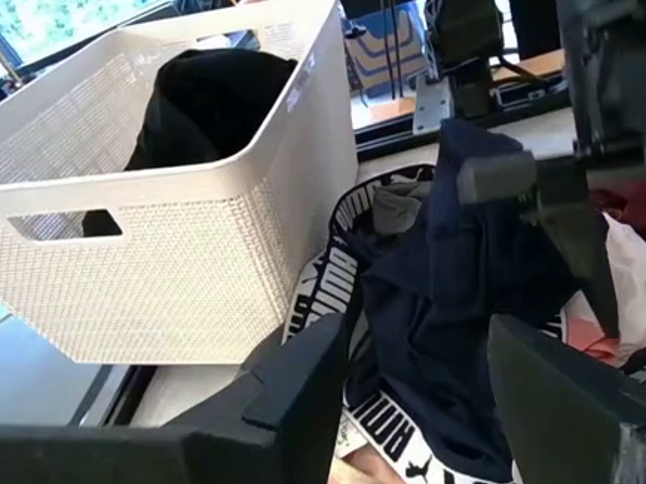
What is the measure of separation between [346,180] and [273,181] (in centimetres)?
24.6

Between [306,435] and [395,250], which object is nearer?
[306,435]

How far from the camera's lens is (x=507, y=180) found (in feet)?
0.70

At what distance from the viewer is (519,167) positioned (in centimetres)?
21.2

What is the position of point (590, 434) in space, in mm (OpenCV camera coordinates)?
(36, 26, 61)

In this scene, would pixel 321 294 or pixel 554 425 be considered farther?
pixel 321 294

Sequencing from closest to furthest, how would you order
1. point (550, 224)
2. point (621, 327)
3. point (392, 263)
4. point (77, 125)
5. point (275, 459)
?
point (275, 459)
point (550, 224)
point (621, 327)
point (392, 263)
point (77, 125)

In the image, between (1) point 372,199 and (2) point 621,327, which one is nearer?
(2) point 621,327

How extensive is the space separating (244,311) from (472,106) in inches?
15.75

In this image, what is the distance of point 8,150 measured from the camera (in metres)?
0.47

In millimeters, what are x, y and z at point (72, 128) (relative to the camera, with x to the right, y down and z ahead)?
(-273, -124, 548)

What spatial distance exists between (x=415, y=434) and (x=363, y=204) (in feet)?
0.70

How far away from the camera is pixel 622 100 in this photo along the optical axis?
0.667ft

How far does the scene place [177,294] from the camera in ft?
1.23

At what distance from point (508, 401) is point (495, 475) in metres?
0.18

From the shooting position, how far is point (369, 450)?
0.30 meters

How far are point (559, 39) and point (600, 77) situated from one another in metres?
0.73

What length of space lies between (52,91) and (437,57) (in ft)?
1.39

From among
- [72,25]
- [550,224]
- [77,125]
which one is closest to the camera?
[550,224]

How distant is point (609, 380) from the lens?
2.66 inches

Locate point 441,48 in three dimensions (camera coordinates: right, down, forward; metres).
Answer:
(0.136, -0.220, 0.541)

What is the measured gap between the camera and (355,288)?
37.1cm

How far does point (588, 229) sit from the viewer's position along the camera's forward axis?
22.4 centimetres
